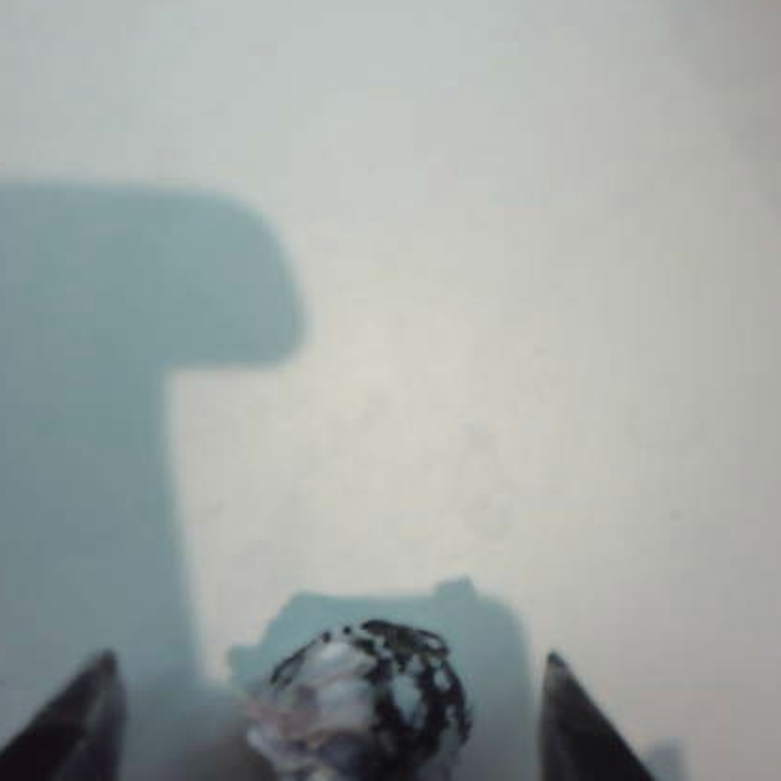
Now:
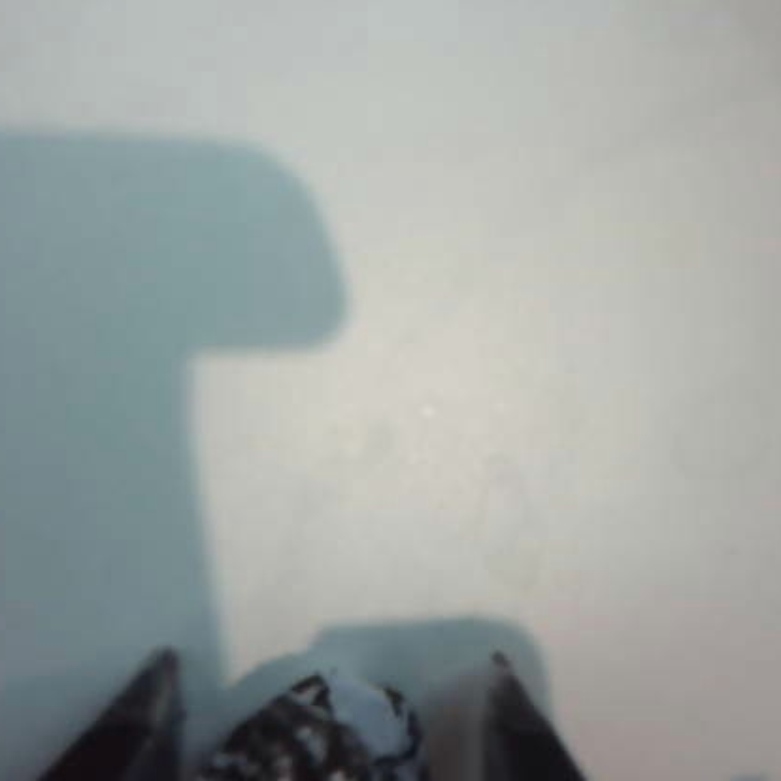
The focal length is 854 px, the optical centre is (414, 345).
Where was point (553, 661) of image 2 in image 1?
[528, 611]
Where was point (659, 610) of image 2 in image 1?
[618, 571]
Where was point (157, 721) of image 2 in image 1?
on the gripper
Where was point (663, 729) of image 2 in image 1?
[620, 674]
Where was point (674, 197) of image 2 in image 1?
[634, 226]
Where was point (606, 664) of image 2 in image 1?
[573, 616]
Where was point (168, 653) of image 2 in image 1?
on the gripper
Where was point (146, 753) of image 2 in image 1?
on the gripper
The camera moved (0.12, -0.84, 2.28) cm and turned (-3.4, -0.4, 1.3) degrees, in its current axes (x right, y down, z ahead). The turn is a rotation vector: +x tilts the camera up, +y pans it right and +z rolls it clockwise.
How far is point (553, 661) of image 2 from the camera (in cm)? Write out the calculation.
Match in image 1: (528, 611)
Lens distortion: small
With the camera's turn undone = (528, 611) rotated by (3.4, 0.4, -1.3) degrees = (538, 554)
Shift in y = 554 - 661 = -107 px
Pixels from centre = 554 - 345 = 209 px
Depth = (focal length × move down - pixels from centre × move ahead) / shift = (854 × (-0.84) - 209 × 2.28) / (-107) = (-717.36 - 476.52) / (-107) = -1193.88 / (-107) = 11.2 cm
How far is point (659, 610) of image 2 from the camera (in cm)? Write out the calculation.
Match in image 1: (618, 571)
Lens distortion: small
With the camera's turn undone = (618, 571) rotated by (3.4, 0.4, -1.3) degrees = (626, 513)
Shift in y = 513 - 610 = -97 px
Pixels from centre = 513 - 345 = 168 px
Depth = (focal length × move down - pixels from centre × move ahead) / shift = (854 × (-0.84) - 168 × 2.28) / (-97) = (-717.36 - 383.04) / (-97) = -1100.4 / (-97) = 11.3 cm
